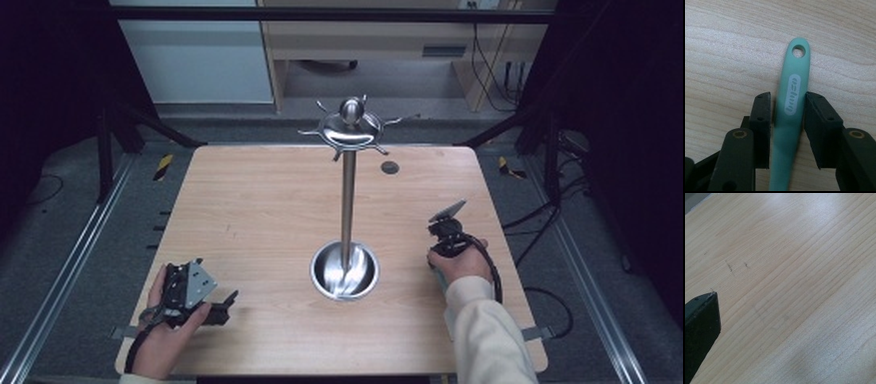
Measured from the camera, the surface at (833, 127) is 2.8 in away.
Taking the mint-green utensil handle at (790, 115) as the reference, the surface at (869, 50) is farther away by 0.9 in.
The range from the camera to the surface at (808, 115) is 3.5 in.
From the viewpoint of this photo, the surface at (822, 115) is 2.9 in away.
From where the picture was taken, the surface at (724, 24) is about 4.3 in away.
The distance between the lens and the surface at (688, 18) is 4.2 in.
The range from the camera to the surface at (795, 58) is 4.2 in.
